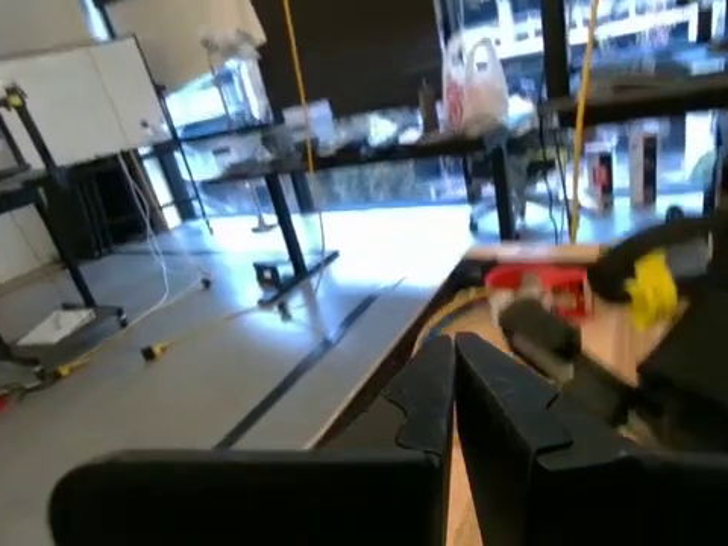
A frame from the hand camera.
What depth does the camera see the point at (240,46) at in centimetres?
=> 371 centimetres
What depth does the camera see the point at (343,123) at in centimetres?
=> 292 centimetres
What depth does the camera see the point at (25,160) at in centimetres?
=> 295 centimetres
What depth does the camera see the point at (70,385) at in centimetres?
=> 261 centimetres
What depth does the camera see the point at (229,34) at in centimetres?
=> 372 centimetres
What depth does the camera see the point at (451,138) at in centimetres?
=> 195 centimetres
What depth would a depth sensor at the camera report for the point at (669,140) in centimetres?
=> 298 centimetres
